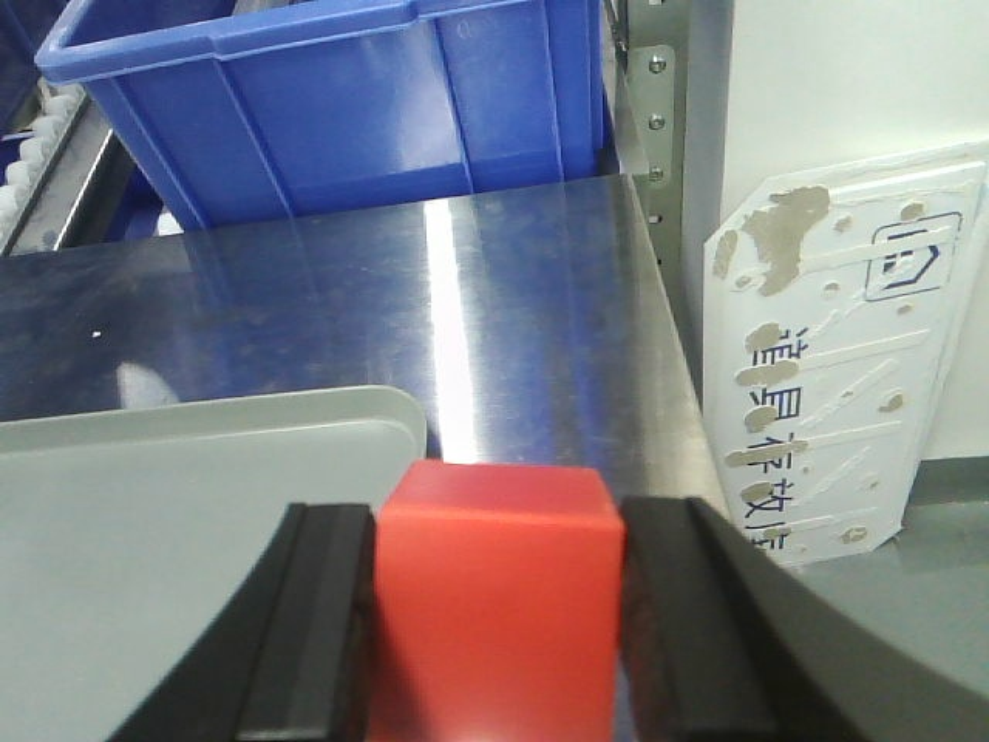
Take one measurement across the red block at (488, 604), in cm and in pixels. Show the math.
Real span ≈ 3.2 cm
Opposite edges: (377, 600), (616, 610)
Apparent span = √((616 − 377)² + (610 − 600)²) = 239 px
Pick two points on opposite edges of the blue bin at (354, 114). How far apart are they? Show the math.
Real span ≈ 31.9 cm
Opposite edges: (107, 114), (601, 114)
Apparent span = 601 − 107 = 494 px
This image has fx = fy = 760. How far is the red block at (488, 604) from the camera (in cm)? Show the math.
Distance from the camera = focal length × real span ÷ apparent span = 760 × 3.2 ÷ 239 = 10.2 cm
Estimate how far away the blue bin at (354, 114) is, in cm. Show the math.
Distance from the camera = focal length × real span ÷ apparent span = 760 × 31.9 ÷ 494 = 49.1 cm
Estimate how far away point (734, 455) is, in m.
1.021
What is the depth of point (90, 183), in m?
0.660
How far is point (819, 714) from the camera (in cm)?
6.8
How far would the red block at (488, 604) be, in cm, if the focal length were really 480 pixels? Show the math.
Distance from the camera = focal length × real span ÷ apparent span = 480 × 3.2 ÷ 239 = 6.4 cm
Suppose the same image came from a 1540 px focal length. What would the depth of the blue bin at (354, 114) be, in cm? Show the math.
Distance from the camera = focal length × real span ÷ apparent span = 1540 × 31.9 ÷ 494 = 99.4 cm
